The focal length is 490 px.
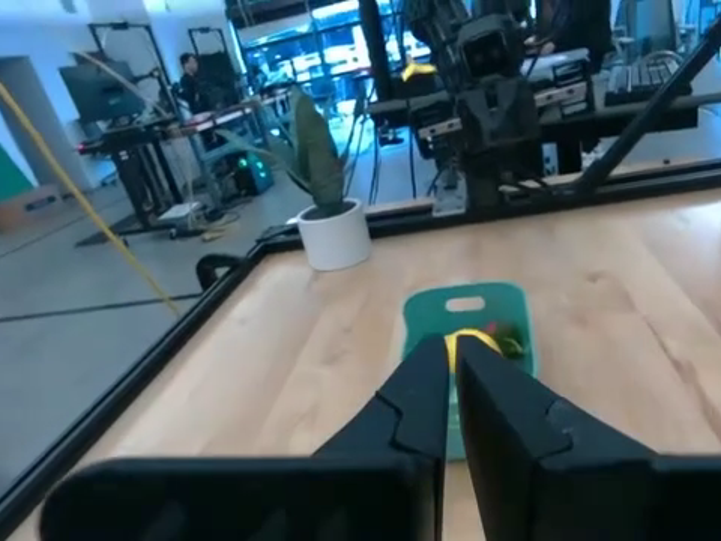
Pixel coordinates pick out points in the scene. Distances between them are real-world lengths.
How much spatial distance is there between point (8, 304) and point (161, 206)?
1.266 meters

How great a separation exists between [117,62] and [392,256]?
13.979 feet

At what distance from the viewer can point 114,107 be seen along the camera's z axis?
3917 millimetres

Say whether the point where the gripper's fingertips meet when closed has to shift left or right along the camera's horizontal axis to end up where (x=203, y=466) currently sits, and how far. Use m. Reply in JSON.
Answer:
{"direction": "left", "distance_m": 0.033}

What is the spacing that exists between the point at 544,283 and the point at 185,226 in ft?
12.590

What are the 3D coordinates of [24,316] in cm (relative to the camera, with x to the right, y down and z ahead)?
(-213.7, 29.6, 331.7)

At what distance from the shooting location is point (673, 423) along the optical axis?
0.298 metres

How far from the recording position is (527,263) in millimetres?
555

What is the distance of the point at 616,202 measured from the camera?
0.655 meters

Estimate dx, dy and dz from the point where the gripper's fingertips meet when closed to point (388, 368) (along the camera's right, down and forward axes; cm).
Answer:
(0.5, 6.9, 33.2)

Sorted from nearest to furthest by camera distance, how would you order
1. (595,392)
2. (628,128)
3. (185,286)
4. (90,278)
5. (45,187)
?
(595,392) → (628,128) → (185,286) → (90,278) → (45,187)

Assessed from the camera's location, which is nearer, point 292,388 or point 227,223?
point 292,388

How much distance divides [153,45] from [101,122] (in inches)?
31.23

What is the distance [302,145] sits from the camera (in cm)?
61.4

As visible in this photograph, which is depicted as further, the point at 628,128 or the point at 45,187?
the point at 45,187

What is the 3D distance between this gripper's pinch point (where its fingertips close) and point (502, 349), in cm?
29.7

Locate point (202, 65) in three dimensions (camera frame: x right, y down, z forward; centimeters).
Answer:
(-136.5, -178.3, 438.8)

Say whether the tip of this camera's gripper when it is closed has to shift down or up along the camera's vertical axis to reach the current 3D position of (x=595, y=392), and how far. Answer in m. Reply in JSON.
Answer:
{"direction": "down", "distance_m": 0.071}

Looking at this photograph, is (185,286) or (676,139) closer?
(676,139)

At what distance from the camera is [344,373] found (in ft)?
1.476

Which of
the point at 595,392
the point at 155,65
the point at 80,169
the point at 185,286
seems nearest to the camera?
the point at 595,392

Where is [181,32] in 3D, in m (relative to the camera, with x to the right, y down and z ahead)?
(-1.526, -2.043, 4.341)

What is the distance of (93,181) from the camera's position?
4853 millimetres

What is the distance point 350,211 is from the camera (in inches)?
26.23

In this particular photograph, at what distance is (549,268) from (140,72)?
174.54 inches

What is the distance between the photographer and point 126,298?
315.4cm

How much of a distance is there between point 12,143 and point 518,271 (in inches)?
238.48
